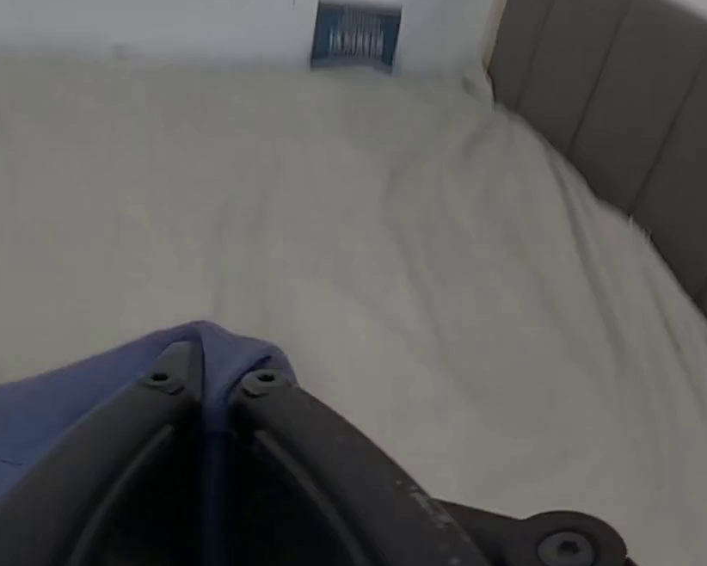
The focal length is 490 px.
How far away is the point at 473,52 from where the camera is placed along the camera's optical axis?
966mm

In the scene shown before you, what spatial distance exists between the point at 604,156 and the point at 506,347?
1.147ft

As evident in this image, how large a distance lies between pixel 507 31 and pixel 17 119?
0.869 m

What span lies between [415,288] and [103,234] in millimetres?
319

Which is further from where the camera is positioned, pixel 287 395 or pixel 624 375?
pixel 624 375

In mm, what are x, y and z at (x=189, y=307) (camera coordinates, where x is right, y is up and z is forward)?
(-142, -25, 420)

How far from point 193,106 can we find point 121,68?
184mm

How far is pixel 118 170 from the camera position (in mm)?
516

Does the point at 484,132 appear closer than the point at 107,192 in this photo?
No

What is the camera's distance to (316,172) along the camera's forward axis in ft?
1.984

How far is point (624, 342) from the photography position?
485 millimetres

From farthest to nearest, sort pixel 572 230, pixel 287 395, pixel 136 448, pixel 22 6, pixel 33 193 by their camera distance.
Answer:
pixel 22 6 → pixel 572 230 → pixel 33 193 → pixel 287 395 → pixel 136 448

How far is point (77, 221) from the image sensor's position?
1.467 ft

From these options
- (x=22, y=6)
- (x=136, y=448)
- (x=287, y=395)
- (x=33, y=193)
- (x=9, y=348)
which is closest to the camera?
(x=136, y=448)

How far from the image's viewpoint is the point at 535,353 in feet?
1.540

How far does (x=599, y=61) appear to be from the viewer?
2.065 ft

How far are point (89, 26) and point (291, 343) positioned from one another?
777 mm

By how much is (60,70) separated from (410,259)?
0.640 meters

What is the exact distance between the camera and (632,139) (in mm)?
585

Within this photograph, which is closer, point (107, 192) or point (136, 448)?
point (136, 448)

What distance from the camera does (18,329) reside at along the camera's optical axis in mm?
349

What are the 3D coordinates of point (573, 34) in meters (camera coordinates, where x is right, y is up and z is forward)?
(0.372, 0.356, 0.672)

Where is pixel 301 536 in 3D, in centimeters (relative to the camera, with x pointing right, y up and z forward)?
(-0.6, -4.2, 7.5)
